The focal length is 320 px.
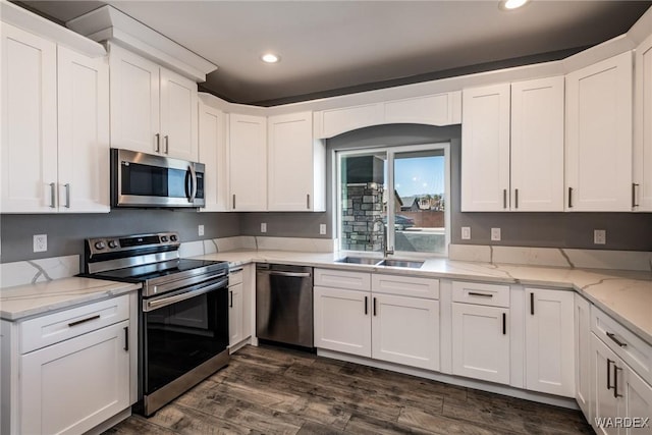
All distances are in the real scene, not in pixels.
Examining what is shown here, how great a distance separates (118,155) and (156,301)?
1036 millimetres

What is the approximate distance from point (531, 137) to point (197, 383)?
10.6ft

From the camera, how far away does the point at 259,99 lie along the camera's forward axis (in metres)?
3.95

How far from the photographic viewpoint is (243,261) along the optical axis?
3.05m

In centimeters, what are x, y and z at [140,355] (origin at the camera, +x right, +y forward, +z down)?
(-122, 210, 90)

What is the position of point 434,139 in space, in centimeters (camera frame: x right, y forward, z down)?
(105, 310, -76)

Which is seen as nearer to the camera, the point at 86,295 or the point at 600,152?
the point at 86,295

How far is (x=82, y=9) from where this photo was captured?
2115 mm

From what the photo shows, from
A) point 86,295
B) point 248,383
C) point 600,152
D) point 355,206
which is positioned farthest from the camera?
point 355,206

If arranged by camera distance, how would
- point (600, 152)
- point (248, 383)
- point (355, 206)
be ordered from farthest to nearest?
point (355, 206) → point (248, 383) → point (600, 152)

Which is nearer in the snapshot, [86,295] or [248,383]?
[86,295]

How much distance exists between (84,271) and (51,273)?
0.19 metres

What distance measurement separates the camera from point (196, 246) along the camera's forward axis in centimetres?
334

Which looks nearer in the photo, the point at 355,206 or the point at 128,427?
the point at 128,427

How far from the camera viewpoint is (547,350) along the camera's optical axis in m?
2.19

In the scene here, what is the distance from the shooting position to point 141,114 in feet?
7.97

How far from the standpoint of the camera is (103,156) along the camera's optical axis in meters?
2.19

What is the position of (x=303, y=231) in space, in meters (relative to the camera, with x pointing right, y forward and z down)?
(-0.27, 3.74, 0.17)

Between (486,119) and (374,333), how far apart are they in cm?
200

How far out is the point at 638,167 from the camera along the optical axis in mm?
1948

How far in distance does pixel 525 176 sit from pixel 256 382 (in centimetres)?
267

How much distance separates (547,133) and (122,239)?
3.35 m

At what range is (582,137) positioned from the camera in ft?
7.38
